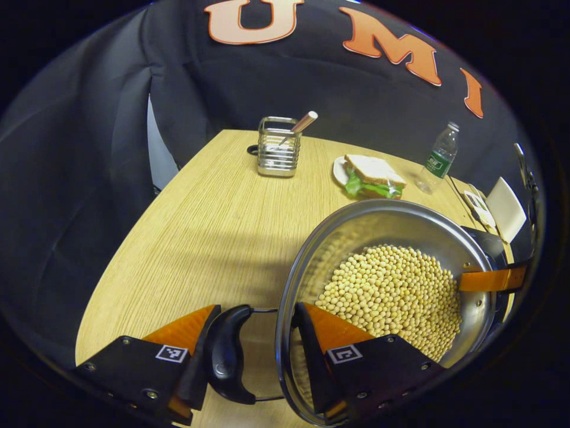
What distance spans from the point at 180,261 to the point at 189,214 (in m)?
0.08

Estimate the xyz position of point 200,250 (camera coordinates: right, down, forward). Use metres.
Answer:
(-0.096, 0.048, 0.199)

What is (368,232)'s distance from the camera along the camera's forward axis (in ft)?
0.67

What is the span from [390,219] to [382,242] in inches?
1.48

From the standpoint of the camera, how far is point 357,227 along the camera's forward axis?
0.20 metres

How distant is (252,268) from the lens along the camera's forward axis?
19.4 cm

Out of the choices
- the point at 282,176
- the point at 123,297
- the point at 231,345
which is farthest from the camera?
the point at 282,176

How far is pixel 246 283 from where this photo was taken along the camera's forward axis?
18.0 centimetres

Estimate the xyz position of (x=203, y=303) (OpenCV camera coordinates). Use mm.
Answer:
(-76, 99, 153)

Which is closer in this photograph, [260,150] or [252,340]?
[252,340]

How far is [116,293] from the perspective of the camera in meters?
0.13

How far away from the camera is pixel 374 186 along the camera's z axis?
0.31 metres

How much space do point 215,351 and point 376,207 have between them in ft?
0.66

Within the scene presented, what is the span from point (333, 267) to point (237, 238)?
0.12m

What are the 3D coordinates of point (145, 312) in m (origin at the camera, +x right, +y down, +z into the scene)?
(-0.132, 0.112, 0.124)

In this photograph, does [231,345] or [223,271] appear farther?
[223,271]

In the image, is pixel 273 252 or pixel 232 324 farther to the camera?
pixel 273 252

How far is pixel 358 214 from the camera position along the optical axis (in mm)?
182

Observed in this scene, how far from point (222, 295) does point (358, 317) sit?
140 mm

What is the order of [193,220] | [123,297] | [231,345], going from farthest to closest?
[193,220]
[123,297]
[231,345]

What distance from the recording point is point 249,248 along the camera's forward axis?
0.21 m

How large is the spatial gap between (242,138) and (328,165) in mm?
247

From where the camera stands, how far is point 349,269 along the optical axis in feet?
0.64
